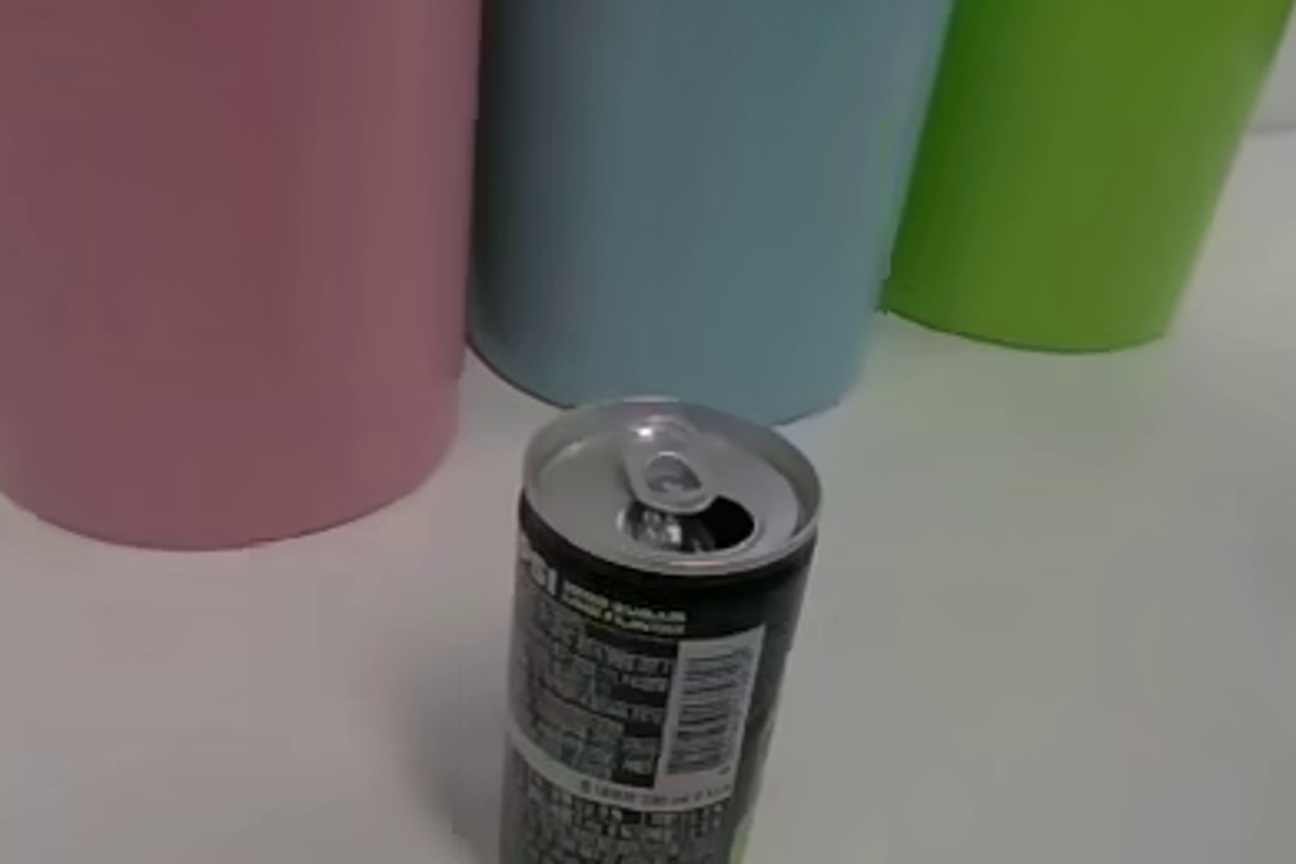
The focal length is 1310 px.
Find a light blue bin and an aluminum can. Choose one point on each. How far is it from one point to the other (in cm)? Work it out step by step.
Light blue bin: pixel (726, 14), depth ≈ 35.8 cm
Aluminum can: pixel (656, 679), depth ≈ 22.1 cm
Gap across the image ≈ 17.1 cm
Depth gap = 35.8 - 22.1 = 13.7 cm
Total distance = sqrt(gap across the image^2 + depth gap^2) = sqrt(17.1^2 + 13.7^2) = 21.9 cm
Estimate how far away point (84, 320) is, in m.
0.327
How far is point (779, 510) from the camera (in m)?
0.226
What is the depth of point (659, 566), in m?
0.209
